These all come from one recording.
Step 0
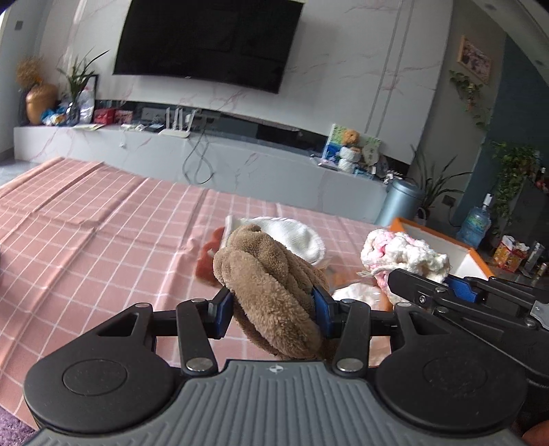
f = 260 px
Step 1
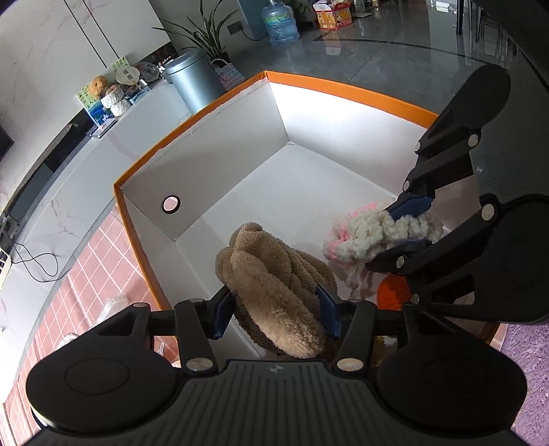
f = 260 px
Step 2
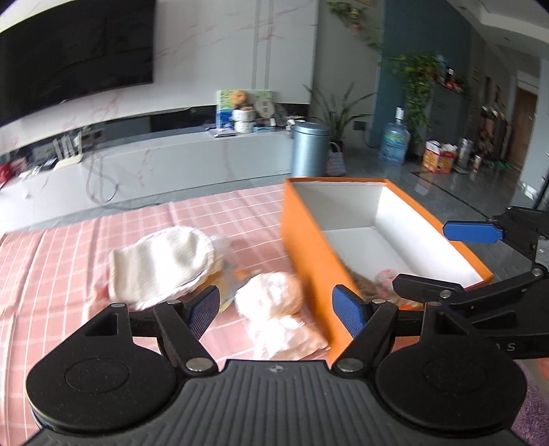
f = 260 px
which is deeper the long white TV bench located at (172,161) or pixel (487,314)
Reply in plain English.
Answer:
I think the long white TV bench located at (172,161).
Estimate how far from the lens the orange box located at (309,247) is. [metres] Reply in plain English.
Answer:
About 0.32 metres.
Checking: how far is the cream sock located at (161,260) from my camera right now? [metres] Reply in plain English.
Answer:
Approximately 0.30 metres.
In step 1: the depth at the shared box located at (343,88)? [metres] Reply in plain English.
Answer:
The shared box located at (343,88) sits about 0.20 metres away.
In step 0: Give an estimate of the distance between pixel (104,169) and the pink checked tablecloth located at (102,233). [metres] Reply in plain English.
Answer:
It's about 0.33 metres.
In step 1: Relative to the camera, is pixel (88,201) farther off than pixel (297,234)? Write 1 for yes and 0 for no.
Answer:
1
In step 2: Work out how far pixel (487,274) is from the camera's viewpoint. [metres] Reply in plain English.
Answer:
The camera is 0.24 metres from pixel (487,274).
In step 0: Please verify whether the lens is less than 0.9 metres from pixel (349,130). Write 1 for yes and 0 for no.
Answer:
0
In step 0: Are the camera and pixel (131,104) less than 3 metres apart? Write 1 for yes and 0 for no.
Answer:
1
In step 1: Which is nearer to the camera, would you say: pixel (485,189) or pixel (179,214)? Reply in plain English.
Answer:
Pixel (485,189) is the nearer one.
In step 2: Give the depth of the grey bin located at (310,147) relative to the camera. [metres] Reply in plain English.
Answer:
1.54 metres or so.
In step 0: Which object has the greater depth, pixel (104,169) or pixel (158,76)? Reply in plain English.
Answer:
I'd go with pixel (158,76).
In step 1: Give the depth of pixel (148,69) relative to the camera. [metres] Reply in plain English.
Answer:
It's about 1.22 metres away.
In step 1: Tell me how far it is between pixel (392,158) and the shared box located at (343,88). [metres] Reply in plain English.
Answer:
Roughly 0.08 metres in a straight line.
